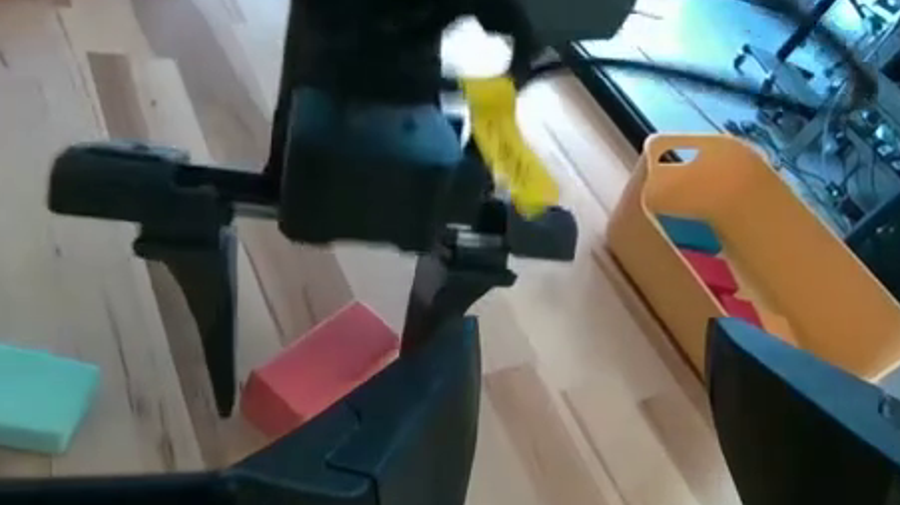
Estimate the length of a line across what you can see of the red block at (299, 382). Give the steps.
True span: about 6.7 cm
Edge pixels: (247, 420), (383, 322)
Span in pixels = sqrt((383 - 247)^2 + (420 - 322)^2) = 168 px
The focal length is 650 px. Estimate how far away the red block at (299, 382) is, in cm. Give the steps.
Depth = focal length * true span / span in pixels = 650 * 6.7 / 168 = 25.9 cm
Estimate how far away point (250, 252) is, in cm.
31.8
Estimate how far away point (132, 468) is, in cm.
23.2
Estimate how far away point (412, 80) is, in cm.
20.1
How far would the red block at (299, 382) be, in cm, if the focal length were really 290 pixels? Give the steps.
Depth = focal length * true span / span in pixels = 290 * 6.7 / 168 = 11.6 cm
